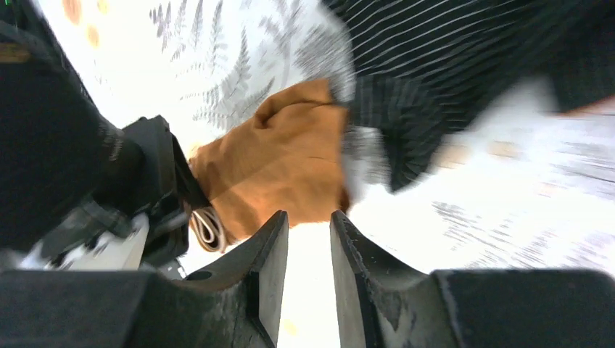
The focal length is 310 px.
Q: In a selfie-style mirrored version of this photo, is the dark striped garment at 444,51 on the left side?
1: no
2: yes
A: 2
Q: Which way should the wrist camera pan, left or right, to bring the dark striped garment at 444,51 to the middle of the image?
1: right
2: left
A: 1
